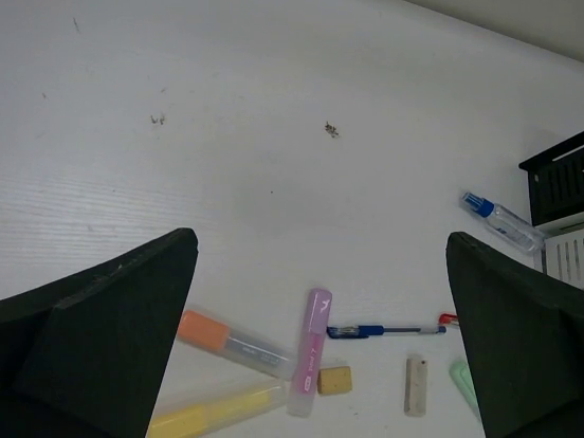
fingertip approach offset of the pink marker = 5.4 centimetres
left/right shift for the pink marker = 1.8 centimetres to the left
